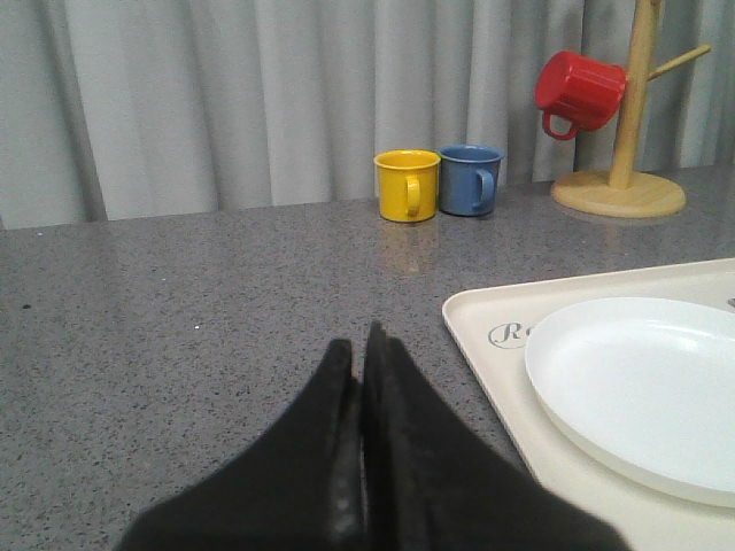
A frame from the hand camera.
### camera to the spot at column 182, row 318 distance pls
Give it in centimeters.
around 47.0 cm

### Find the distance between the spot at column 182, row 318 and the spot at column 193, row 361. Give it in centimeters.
around 6.7 cm

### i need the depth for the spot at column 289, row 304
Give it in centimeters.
around 48.5 cm

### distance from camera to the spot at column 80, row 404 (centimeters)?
around 37.3 cm

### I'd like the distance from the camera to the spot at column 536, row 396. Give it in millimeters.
around 361 mm

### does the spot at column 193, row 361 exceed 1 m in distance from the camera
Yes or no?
no

